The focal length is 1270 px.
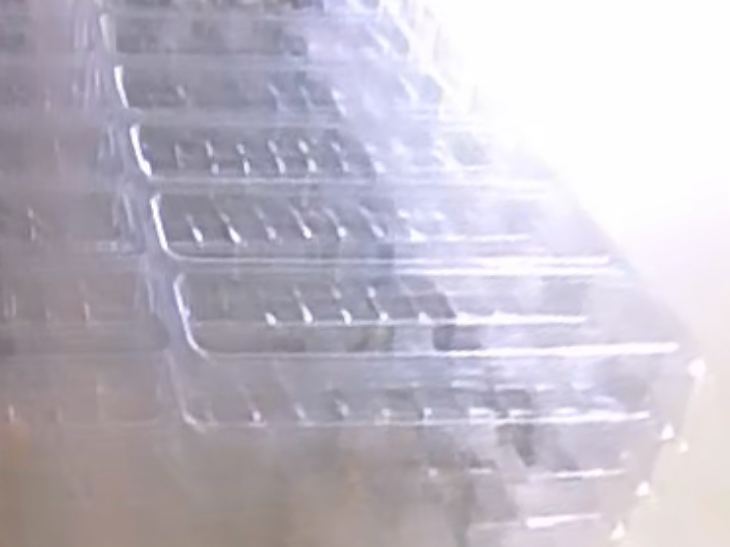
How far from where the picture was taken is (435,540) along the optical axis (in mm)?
472

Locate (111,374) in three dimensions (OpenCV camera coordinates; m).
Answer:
(-0.083, 0.033, 0.406)

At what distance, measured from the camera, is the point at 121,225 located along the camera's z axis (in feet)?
1.57

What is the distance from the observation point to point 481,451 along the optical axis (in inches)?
17.62

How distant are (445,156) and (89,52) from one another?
0.16 meters

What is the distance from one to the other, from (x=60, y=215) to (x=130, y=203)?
3.0 cm

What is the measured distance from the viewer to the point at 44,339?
16.57 inches

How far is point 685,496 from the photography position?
2.002 ft

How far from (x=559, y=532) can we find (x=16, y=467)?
0.664 feet

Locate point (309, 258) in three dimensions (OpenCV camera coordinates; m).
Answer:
(-0.023, -0.006, 0.506)

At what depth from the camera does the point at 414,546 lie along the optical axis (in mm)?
472

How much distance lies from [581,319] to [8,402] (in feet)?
0.67

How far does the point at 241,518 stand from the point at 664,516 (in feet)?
0.80

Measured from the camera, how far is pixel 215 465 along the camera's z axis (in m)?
0.40

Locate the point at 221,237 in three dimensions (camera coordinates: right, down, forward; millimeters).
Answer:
(-58, -15, 507)

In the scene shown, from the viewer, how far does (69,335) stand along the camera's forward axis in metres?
0.42

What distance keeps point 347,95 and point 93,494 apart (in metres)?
0.29

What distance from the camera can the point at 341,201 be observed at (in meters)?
0.53
